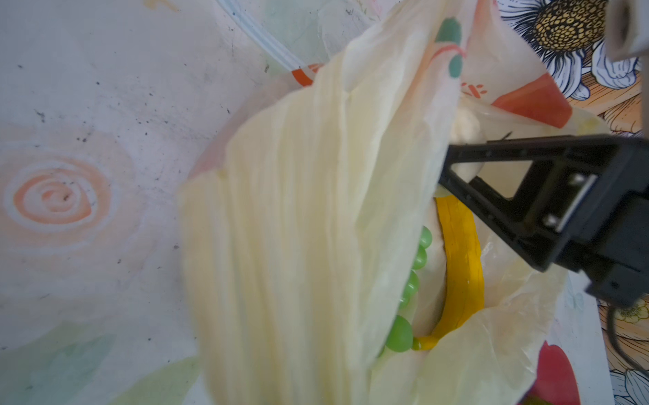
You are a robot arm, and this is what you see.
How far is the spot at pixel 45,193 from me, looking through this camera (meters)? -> 0.106 m.
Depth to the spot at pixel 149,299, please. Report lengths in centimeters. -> 12.1 cm.
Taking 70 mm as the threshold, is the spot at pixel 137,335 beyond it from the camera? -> Yes.
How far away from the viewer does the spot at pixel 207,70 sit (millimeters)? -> 159 mm.
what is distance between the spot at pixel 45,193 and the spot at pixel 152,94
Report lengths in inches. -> 2.8 in.
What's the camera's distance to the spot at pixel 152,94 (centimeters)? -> 13.7 cm.
